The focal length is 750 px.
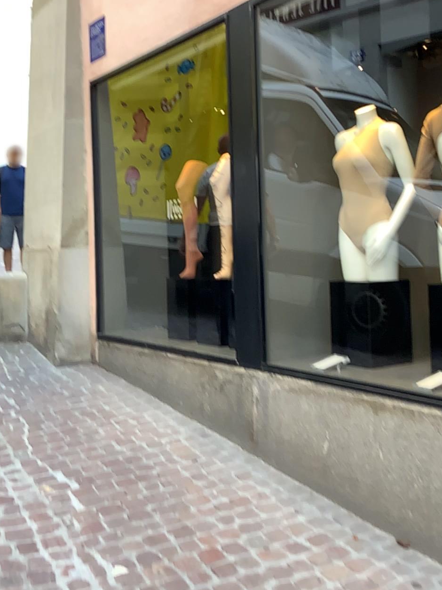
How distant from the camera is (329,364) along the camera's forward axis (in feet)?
11.7

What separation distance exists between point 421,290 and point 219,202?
1153 mm

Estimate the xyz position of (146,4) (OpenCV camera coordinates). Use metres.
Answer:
(-0.46, -1.77, 4.47)

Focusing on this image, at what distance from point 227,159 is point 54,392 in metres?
1.89

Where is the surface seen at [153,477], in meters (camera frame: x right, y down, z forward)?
(-0.31, 0.82, 3.47)

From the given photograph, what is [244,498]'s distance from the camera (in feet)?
10.8

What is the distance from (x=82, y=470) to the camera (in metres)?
3.52

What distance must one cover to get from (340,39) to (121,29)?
158cm

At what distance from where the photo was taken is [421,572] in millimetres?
2729

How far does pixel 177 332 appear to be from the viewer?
4.40 m

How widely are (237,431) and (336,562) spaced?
1.20m

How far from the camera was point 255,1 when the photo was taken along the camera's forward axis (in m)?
3.49

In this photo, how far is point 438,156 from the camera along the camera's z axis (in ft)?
9.98

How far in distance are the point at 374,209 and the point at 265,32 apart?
1061 millimetres

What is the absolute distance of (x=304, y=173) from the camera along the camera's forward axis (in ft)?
12.5

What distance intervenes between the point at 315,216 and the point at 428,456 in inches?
57.7

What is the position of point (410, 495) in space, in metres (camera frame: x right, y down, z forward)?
(0.72, 0.76, 2.89)

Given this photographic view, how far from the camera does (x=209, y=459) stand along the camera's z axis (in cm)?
369
